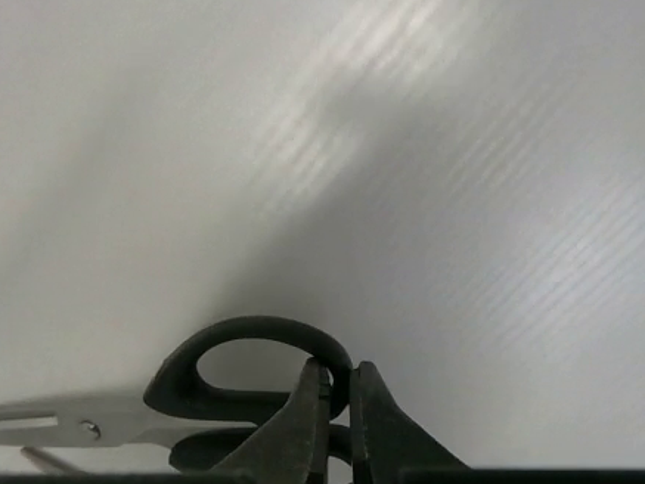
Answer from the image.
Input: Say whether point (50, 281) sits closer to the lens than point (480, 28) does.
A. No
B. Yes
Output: A. No
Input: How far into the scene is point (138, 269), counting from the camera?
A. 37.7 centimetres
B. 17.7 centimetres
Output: B. 17.7 centimetres
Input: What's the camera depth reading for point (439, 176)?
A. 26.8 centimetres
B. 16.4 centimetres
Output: B. 16.4 centimetres
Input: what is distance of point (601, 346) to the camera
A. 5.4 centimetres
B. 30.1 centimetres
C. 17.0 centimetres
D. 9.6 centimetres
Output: C. 17.0 centimetres
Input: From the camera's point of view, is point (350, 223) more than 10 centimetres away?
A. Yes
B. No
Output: A. Yes
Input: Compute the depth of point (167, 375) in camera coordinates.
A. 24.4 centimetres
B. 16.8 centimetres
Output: B. 16.8 centimetres
